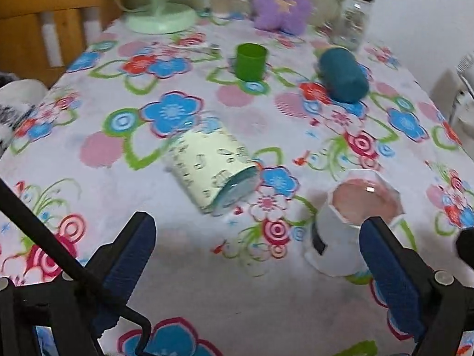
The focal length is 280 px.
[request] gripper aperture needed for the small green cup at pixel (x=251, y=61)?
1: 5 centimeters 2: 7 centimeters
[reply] 1
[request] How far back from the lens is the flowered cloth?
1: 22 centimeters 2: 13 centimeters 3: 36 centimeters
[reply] 1
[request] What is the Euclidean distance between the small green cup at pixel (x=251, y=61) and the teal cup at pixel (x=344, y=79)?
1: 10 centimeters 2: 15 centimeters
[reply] 2
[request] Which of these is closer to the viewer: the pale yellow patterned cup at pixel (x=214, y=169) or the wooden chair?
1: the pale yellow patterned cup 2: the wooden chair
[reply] 1
